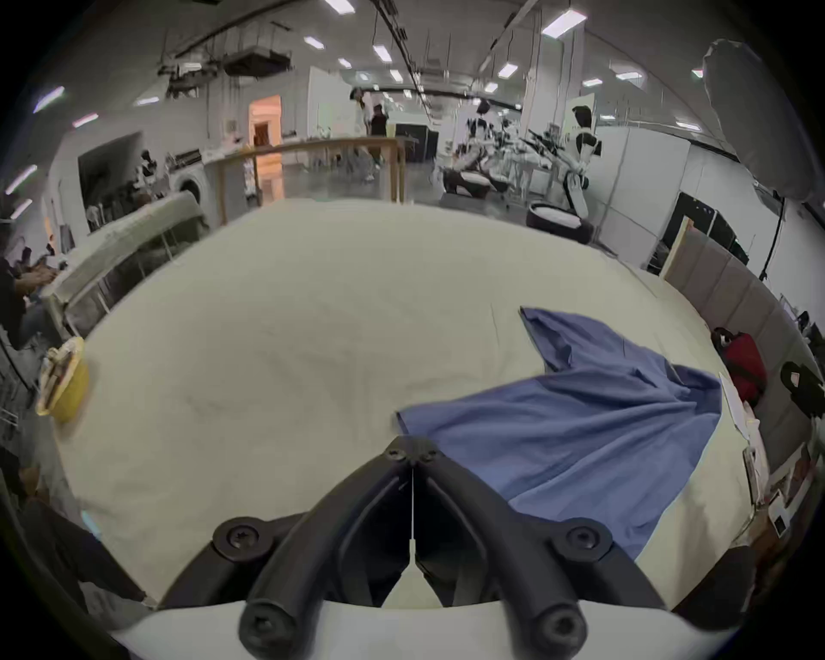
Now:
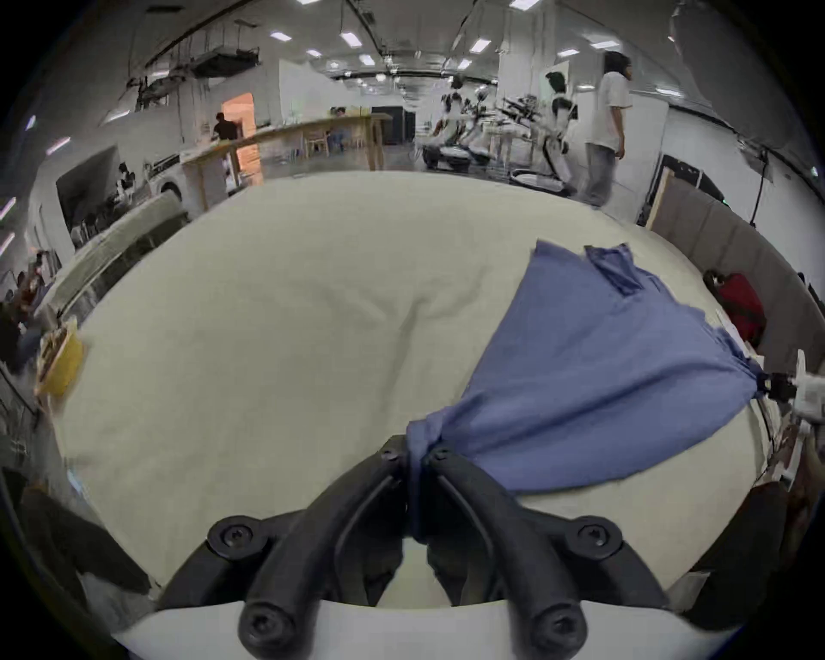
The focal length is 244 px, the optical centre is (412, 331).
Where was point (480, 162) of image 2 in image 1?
[498, 189]
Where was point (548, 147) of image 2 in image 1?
[569, 182]
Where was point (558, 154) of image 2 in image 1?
[578, 189]
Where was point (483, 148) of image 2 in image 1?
[503, 174]
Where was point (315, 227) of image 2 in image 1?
[339, 280]
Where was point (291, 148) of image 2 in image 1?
[314, 158]
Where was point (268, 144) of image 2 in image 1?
[291, 153]
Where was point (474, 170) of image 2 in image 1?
[492, 197]
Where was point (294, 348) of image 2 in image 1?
[327, 449]
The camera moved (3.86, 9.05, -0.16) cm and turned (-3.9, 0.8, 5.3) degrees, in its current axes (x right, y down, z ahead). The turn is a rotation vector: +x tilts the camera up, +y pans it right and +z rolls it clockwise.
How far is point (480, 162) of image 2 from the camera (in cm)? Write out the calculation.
In image 1: (498, 189)
Lens distortion: too large to triangulate
Depth ≈ 373.7 cm
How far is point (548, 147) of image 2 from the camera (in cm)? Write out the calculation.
In image 1: (569, 182)
Lens distortion: too large to triangulate
Depth ≈ 169.9 cm
